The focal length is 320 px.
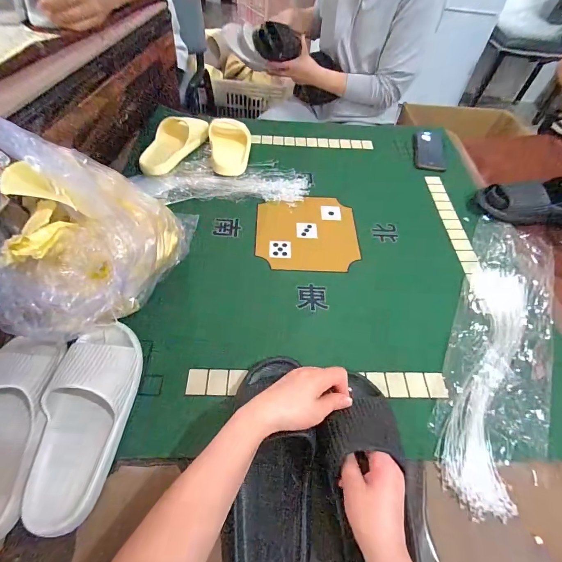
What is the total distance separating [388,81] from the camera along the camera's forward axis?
39.91 inches

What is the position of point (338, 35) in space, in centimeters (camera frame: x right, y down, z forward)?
(18.8, -80.8, 105.4)

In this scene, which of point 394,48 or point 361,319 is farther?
point 394,48

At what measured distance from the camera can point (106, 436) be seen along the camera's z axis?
0.41m

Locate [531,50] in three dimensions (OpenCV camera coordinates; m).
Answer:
(1.491, -1.374, 1.911)

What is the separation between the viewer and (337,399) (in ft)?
1.30

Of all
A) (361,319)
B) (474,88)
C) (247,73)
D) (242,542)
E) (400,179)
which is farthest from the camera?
(474,88)

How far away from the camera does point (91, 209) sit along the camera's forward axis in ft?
1.36

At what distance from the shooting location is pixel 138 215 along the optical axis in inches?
17.13

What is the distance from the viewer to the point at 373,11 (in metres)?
0.97

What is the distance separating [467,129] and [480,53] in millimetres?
1451

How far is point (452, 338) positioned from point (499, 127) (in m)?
1.02

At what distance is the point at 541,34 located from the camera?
1.84m

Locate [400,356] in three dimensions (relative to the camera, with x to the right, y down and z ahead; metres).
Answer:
(0.198, 0.125, 0.532)

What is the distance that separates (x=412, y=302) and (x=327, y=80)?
2.784ft

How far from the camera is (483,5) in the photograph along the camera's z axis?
192.4 centimetres

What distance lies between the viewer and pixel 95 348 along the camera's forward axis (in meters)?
0.48

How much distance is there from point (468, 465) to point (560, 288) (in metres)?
0.42

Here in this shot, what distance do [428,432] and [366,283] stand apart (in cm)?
27.1

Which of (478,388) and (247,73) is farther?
(247,73)

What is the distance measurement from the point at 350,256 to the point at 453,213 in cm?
28.8

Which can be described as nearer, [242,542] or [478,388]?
[242,542]

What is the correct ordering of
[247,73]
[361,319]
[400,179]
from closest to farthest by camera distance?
[361,319], [400,179], [247,73]
